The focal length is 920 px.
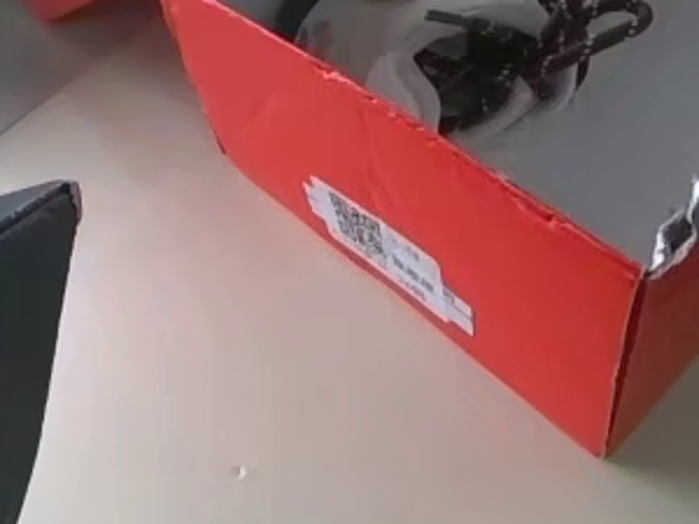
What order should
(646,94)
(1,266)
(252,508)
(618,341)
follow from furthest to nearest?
1. (646,94)
2. (252,508)
3. (618,341)
4. (1,266)

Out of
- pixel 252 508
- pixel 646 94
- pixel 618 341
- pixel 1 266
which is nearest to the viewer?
pixel 1 266

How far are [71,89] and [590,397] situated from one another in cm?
23.1

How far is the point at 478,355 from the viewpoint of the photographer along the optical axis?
26.0 centimetres

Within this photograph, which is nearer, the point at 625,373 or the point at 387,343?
the point at 625,373

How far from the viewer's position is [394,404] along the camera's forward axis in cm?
26.4

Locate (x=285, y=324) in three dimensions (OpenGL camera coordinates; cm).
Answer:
(-1.9, -1.8, -28.3)

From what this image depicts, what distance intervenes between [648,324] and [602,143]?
116 mm

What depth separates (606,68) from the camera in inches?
12.28

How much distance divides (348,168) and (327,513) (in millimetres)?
92

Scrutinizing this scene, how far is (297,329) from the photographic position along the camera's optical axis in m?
0.281

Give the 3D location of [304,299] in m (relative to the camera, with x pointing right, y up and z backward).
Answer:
(-0.014, -0.011, -0.287)

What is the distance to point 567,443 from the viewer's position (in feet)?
0.822

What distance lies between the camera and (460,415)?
25.9 centimetres

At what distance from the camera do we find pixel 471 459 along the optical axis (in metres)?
0.253

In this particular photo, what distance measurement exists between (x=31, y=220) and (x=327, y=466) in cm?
18.2

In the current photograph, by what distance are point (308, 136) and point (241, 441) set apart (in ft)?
0.291

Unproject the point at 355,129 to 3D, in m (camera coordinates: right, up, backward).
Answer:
(0.001, 0.033, -0.224)

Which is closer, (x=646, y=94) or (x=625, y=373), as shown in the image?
(x=625, y=373)

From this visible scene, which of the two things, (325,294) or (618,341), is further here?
(325,294)

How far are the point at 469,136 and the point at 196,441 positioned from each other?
0.125m

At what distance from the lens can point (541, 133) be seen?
302mm

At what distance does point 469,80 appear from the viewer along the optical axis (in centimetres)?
27.4
